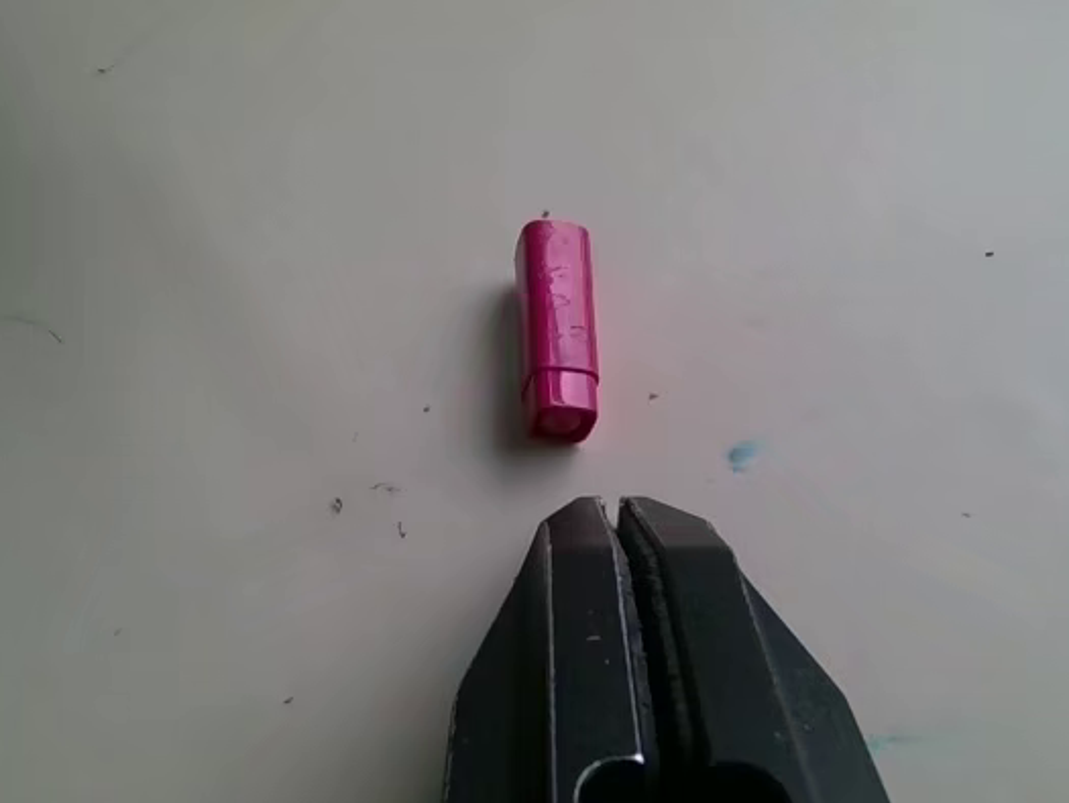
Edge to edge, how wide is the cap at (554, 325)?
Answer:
1.0 cm.
